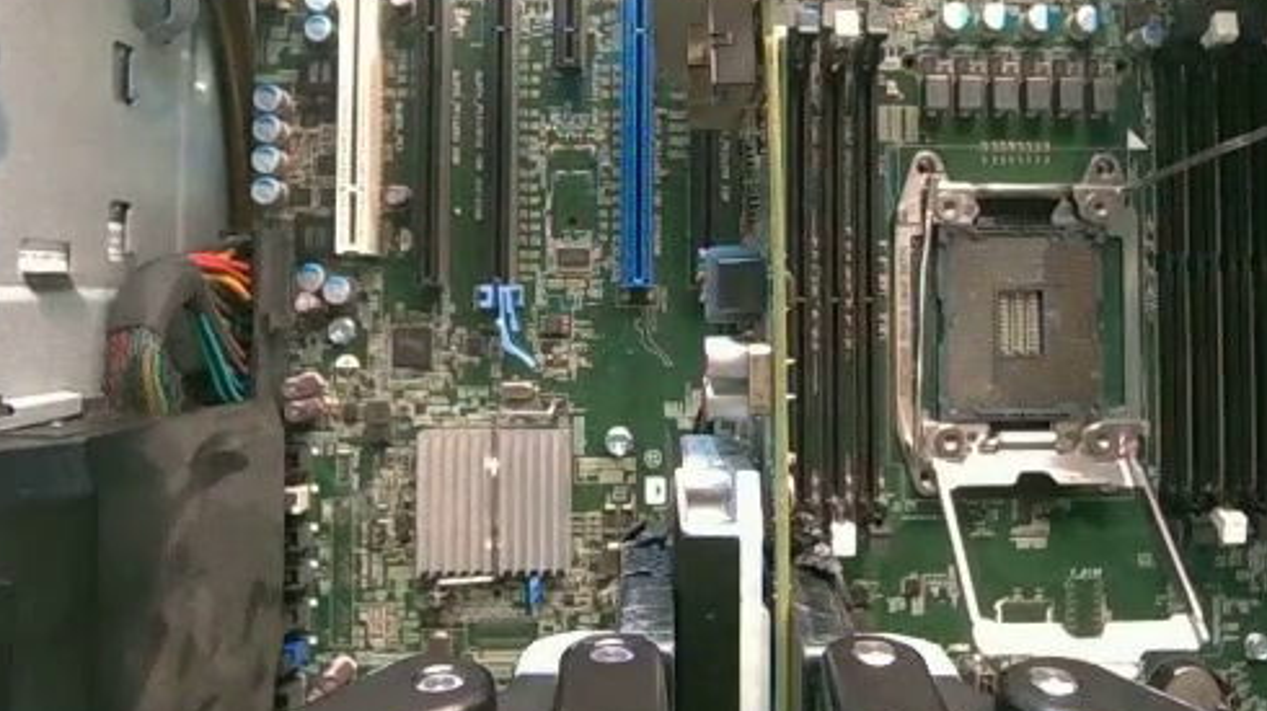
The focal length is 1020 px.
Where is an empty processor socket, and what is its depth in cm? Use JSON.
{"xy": [1014, 319], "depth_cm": 30.8}
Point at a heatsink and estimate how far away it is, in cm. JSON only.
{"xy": [495, 500], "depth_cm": 29.8}
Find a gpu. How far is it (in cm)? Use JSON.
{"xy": [727, 536], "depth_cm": 12.2}
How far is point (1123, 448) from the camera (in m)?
0.304
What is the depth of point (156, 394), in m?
0.232
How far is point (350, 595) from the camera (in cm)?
29.9
